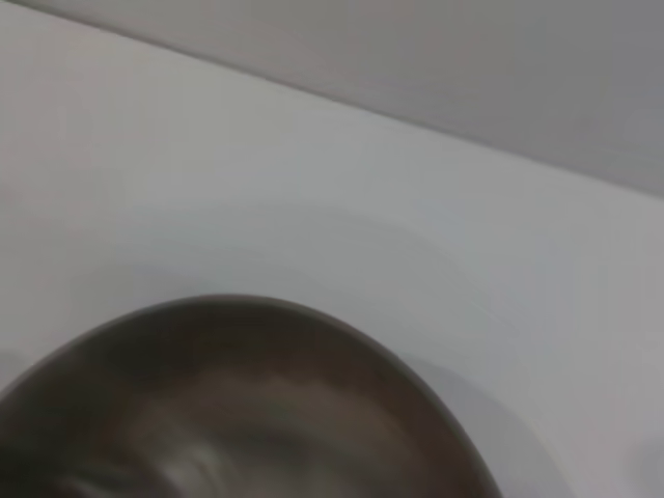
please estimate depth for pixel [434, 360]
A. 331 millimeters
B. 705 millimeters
A. 331 millimeters
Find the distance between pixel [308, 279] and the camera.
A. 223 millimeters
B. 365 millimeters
B. 365 millimeters
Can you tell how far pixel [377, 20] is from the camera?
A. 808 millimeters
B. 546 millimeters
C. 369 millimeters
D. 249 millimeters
C. 369 millimeters
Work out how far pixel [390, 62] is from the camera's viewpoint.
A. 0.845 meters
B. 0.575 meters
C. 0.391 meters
C. 0.391 meters
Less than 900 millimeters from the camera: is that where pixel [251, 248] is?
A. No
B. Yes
B. Yes
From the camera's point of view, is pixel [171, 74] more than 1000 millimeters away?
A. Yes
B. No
B. No
